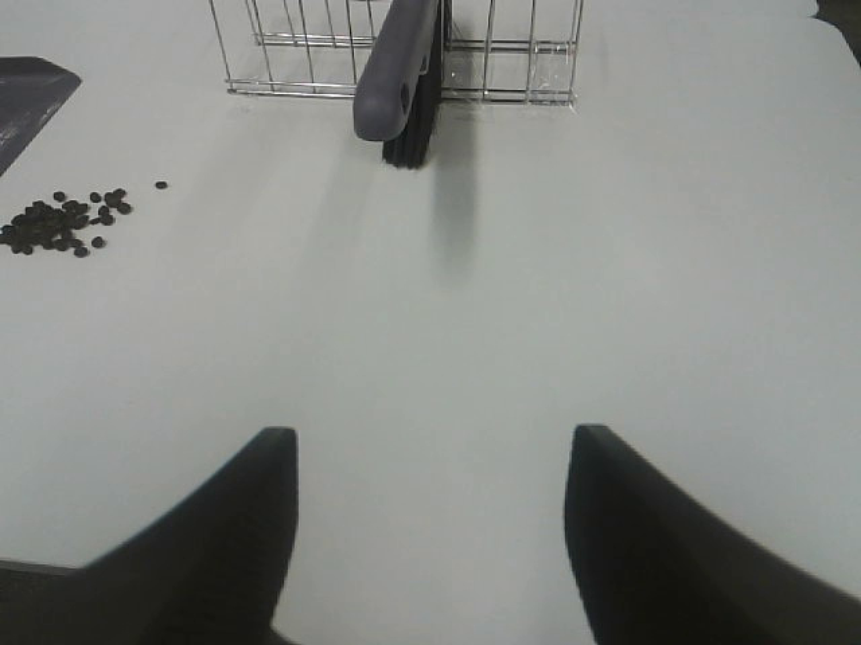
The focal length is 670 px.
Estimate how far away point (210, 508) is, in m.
0.087
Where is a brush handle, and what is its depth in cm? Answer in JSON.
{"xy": [396, 66], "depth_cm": 35.9}
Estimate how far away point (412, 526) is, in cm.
34.4
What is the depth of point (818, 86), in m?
0.577
